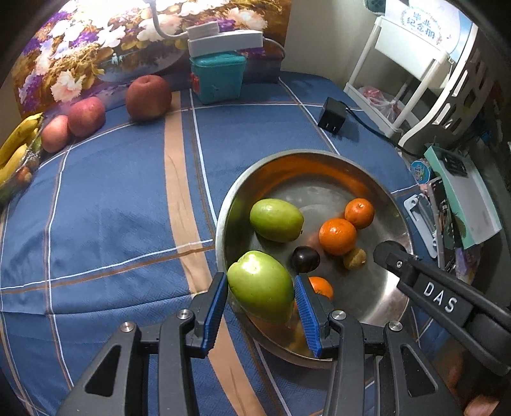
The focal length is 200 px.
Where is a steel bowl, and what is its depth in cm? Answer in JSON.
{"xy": [318, 182], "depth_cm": 23.3}
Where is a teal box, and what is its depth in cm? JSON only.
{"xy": [217, 74], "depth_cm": 22.8}
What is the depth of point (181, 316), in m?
0.07
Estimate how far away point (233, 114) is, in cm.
26.8
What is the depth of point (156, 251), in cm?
17.2
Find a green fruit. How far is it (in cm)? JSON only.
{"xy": [259, 282], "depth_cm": 10.7}
